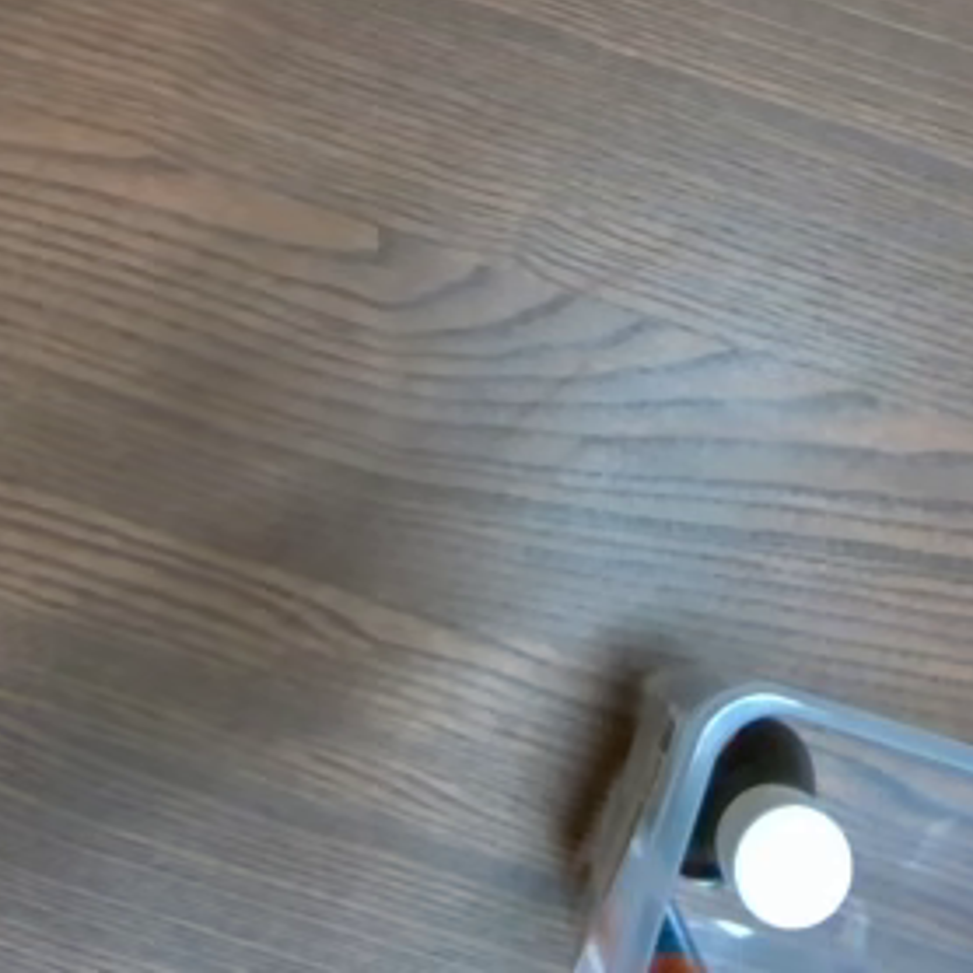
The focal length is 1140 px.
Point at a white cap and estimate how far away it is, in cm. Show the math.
Position in the image: (782, 845)
Edges: (740, 896), (829, 816)
Size in the image = sqrt((829 - 740)^2 + (896 - 816)^2) = 120 px
Real size: about 2.9 cm
Distance from the camera = focal length * real size / size in the image = 1140 * 2.9 / 120 = 27.6 cm
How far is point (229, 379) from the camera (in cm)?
39.2
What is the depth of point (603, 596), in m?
0.40
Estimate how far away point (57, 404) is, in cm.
38.7
